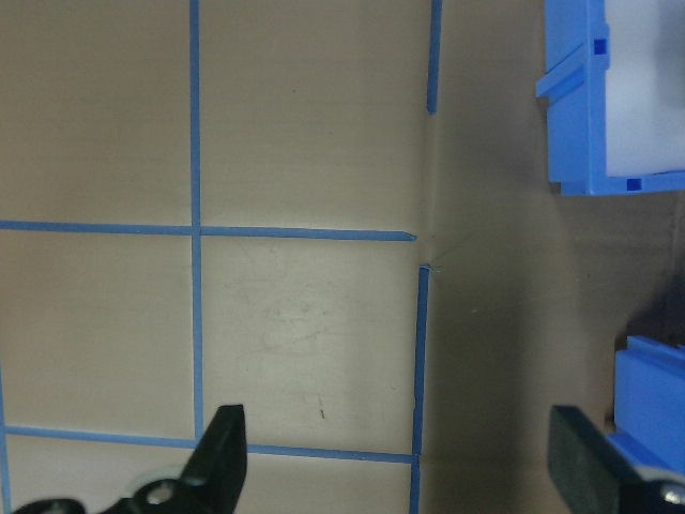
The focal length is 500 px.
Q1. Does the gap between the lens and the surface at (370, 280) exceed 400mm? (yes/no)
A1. yes

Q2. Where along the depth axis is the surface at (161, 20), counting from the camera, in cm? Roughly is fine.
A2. I'd estimate 50cm.

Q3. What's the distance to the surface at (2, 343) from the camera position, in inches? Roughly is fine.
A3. Its depth is about 22in.

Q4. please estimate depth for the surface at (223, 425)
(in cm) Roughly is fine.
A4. That's 13cm.

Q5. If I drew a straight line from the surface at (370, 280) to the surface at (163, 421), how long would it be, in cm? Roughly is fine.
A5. Around 28cm.

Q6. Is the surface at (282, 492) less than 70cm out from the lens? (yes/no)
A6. yes

